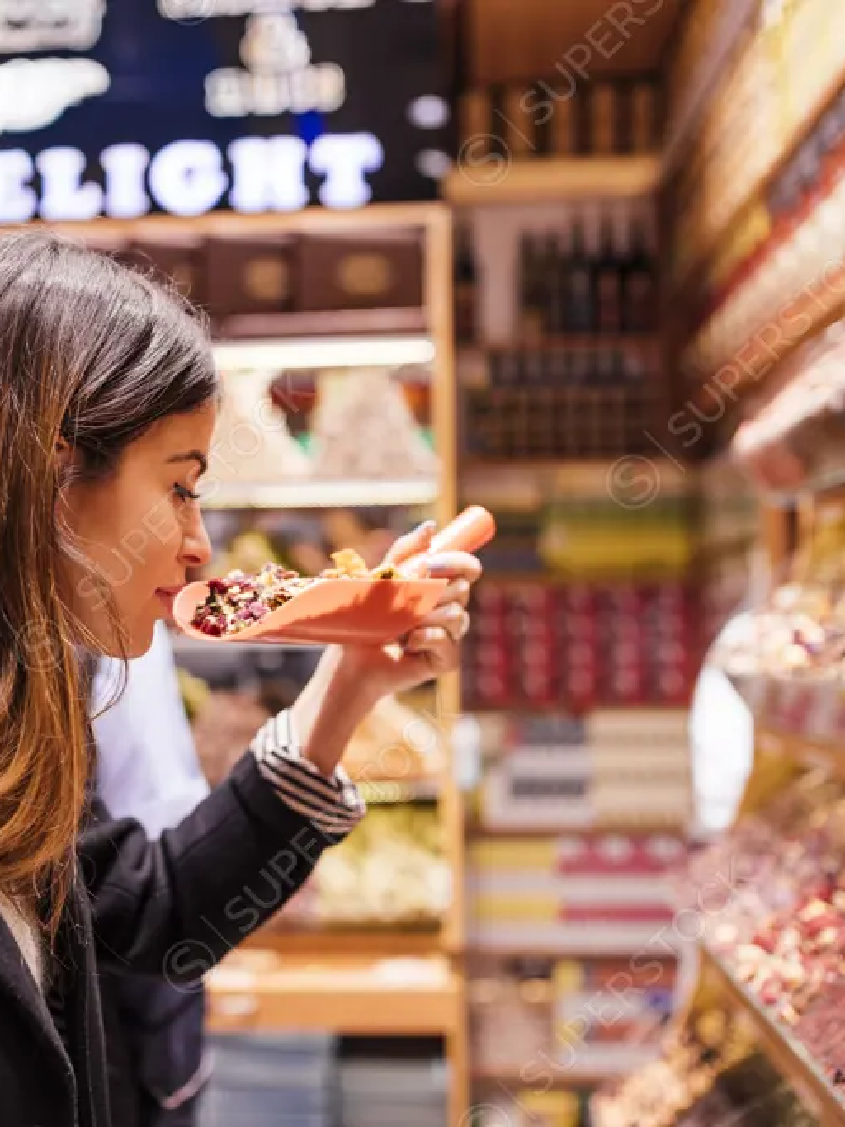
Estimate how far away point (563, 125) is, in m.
4.473
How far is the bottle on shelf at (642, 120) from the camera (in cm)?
437.1
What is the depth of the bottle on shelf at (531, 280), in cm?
446.9
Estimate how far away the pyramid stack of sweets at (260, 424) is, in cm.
369.9
